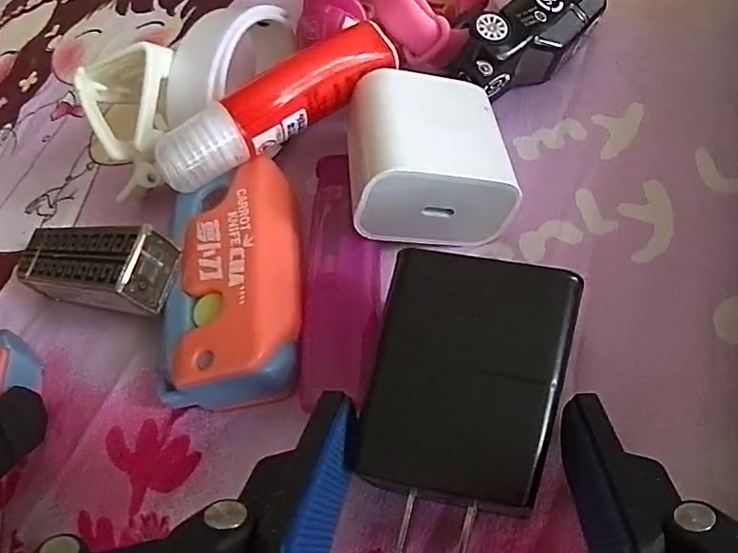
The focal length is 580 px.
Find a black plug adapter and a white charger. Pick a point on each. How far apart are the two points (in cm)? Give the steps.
Black plug adapter: pixel (471, 357), depth ≈ 12.2 cm
White charger: pixel (430, 162), depth ≈ 13.8 cm
Offset across the image ≈ 4.5 cm
Depth offset = 13.8 − 12.2 = 1.6 cm
Total distance = √(offset across the image² + depth offset²) = √(4.5² + 1.6²) = 4.8 cm
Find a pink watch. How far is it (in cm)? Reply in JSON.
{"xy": [398, 6], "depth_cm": 16.9}
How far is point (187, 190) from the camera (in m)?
0.150
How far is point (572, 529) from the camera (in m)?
0.115
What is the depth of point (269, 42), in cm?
18.7
